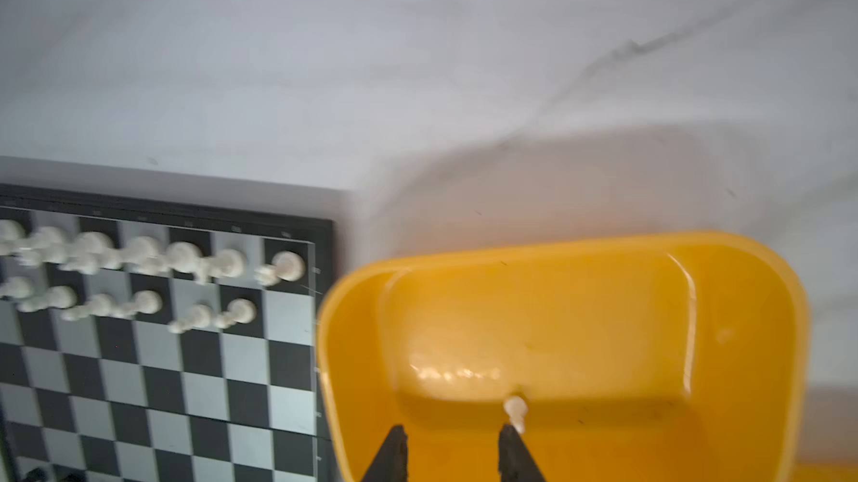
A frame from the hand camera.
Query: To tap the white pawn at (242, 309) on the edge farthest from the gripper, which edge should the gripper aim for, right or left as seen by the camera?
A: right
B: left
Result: B
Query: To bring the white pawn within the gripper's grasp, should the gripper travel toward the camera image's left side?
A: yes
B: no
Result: A
